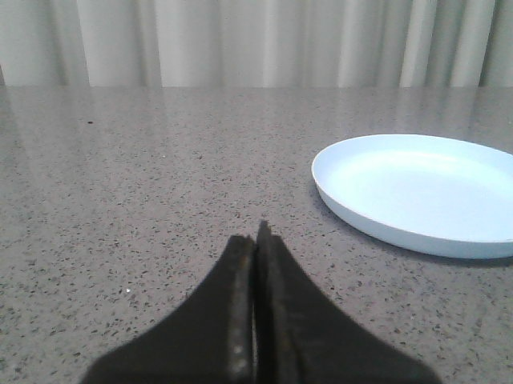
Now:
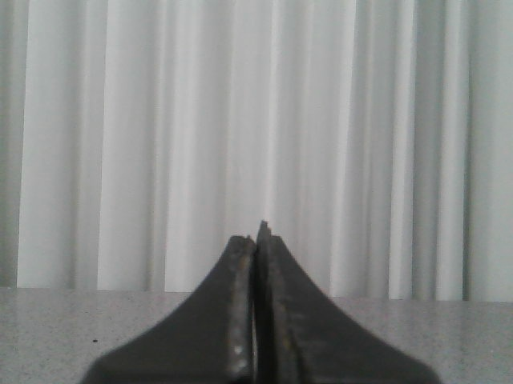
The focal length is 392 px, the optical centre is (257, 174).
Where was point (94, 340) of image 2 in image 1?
[92, 123]
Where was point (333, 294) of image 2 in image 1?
[341, 86]
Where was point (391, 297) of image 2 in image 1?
[402, 84]
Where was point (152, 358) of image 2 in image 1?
on the gripper
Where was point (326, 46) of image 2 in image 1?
out of view
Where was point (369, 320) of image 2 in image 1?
[378, 103]
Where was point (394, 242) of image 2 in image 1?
[414, 24]
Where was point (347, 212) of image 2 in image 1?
out of view
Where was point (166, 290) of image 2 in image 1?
[164, 85]
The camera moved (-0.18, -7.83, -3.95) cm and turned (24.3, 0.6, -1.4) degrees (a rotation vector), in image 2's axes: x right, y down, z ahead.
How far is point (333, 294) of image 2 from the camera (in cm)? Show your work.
Match in image 1: (341, 86)
Lens distortion: small
Without the rotation = (341, 86) rotated by (-24.3, -0.6, 1.4) degrees = (336, 257)
Disparity in y = 257 − 294 = -37 px
Pixels from centre = 257 − 174 = 83 px
Depth = (focal length × move down − pixels from centre × move ahead) / disparity = (392 × (-7.83) − 83 × (-3.95)) / (-37) = (-3069.36 − (-327.85)) / (-37) = -2741.51 / (-37) = 74.1 cm
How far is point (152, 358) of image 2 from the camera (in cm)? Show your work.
Match in image 1: it moves with the camera, so can't triangulate
Depth by eye ≈ 5.5 cm
